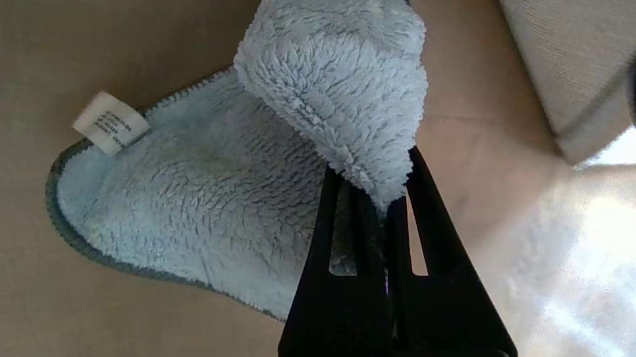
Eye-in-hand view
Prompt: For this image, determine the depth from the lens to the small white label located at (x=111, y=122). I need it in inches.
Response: 7.2 in

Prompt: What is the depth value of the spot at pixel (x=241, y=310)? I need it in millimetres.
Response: 291 mm

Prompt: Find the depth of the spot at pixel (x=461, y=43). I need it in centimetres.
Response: 29.5 cm

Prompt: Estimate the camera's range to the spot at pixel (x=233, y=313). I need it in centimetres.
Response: 28.9 cm

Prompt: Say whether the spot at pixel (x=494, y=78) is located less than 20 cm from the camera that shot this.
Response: no

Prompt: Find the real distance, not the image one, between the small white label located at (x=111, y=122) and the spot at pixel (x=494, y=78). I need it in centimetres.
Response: 27.3 cm

